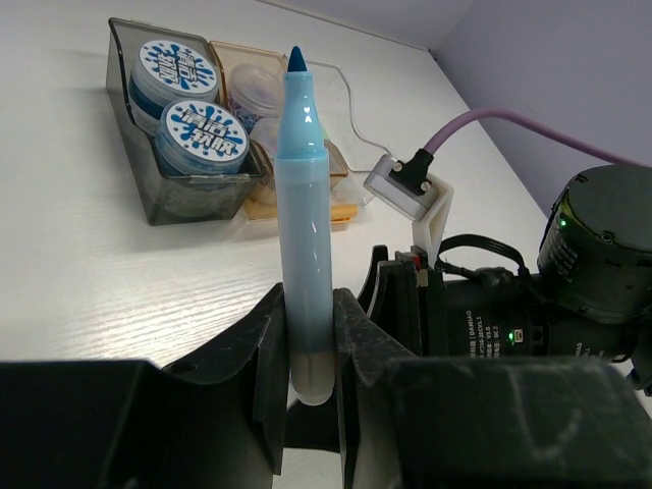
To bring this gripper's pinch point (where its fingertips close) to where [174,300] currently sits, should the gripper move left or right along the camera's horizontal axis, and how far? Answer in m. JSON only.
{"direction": "left", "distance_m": 0.104}

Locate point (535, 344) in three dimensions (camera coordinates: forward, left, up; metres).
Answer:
(0.212, -0.111, -0.051)

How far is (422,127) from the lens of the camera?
0.633 meters

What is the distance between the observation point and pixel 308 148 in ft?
0.319

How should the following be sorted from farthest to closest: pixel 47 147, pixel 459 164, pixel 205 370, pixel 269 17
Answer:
pixel 459 164 → pixel 269 17 → pixel 47 147 → pixel 205 370

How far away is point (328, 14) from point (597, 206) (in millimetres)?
658

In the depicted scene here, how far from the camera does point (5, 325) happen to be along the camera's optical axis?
22.5 cm

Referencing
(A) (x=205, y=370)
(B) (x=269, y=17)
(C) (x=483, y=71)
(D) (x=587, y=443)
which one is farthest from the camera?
(C) (x=483, y=71)

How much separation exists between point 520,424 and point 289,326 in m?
0.075

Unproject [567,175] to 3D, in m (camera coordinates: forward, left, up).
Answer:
(0.714, -0.432, 0.135)

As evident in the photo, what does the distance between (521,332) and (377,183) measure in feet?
0.369

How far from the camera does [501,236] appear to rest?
58.0 centimetres

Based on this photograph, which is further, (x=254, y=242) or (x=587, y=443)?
(x=254, y=242)

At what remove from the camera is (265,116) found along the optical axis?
1.218ft

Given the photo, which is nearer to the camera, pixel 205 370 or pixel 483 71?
pixel 205 370

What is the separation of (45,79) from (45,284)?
188 mm

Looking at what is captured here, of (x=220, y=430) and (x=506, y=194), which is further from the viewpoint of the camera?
(x=506, y=194)

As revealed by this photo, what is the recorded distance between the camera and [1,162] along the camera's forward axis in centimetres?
27.2

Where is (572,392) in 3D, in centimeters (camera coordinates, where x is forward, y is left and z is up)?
(3.4, -2.1, -1.2)

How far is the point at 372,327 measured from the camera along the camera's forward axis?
0.100 meters

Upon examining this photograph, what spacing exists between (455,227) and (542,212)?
33.2cm

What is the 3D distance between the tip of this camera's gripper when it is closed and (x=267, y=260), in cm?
20.0

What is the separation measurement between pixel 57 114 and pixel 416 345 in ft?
1.062

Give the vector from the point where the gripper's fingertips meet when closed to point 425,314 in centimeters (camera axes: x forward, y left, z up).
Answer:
(5.0, -5.4, -1.6)

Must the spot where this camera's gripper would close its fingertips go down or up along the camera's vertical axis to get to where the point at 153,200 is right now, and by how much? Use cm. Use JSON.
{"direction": "up", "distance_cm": 5.2}

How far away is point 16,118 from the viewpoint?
0.966ft

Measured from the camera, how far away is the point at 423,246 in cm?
22.5
